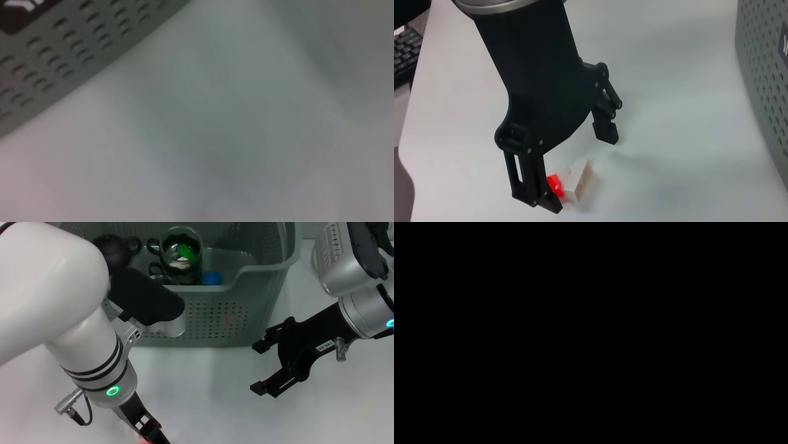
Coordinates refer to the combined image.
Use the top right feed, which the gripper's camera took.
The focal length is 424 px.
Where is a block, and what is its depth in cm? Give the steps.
Position in the image: (557, 185)
Opposite edges: (550, 175), (562, 197)
Apparent size = √((562 - 550)² + (197 - 175)²) = 25 px
Actual size ≈ 1.9 cm
Depth = focal length × actual size / apparent size = 424 × 1.9 / 25 = 32.2 cm
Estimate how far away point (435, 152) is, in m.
0.38
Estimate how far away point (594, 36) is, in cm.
44.6
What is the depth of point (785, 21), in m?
0.25
